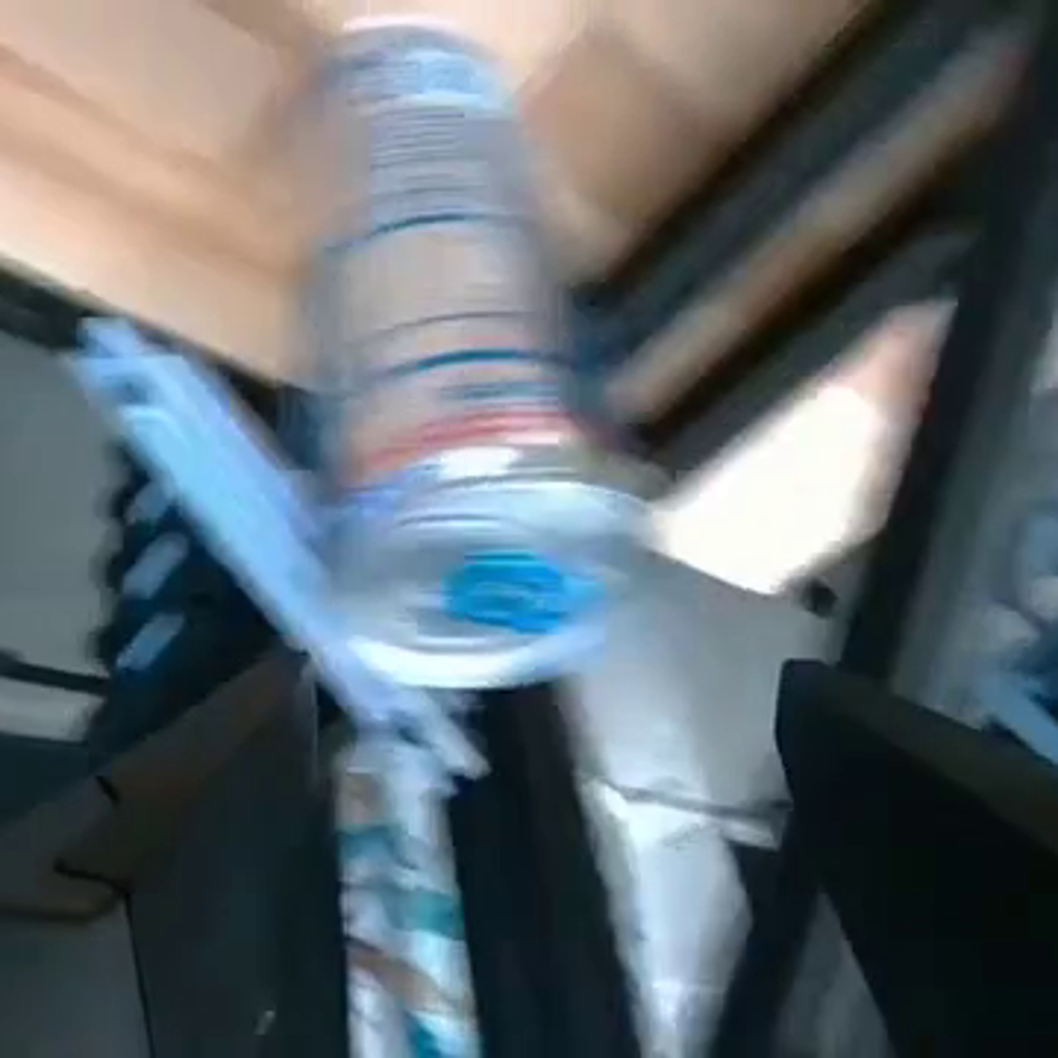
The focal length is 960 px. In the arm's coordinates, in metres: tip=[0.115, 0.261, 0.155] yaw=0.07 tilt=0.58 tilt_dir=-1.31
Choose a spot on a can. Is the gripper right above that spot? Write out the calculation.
Can: at (451, 383)
Spot straight below the gripper: (447, 41)
Error right in the picture ≈ -0.010 m
Error up in the picture ≈ -0.008 m
Picture right, in the arm's axes = (cos(yaw), sin(yaw)) = (cos(0.07), sin(0.07)) = (0.998, 0.070)
Picture up, in the arm's axes = (-sin(yaw), cos(yaw)) = (-0.070, 0.998)
Move = error right · picture right + error up · picture up = -0.010 · (0.998, 0.070) + (-0.008) · (-0.070, 0.998) = (-0.009, -0.009) m
New position = tip + move = (0.115, 0.261) + (-0.009, -0.009) = (0.106, 0.252) m
Distance to move = √((-0.009)² + (-0.009)²) = 0.013 m
Lined up (within 0.02 m)? 0.013 < 0.02, so yes
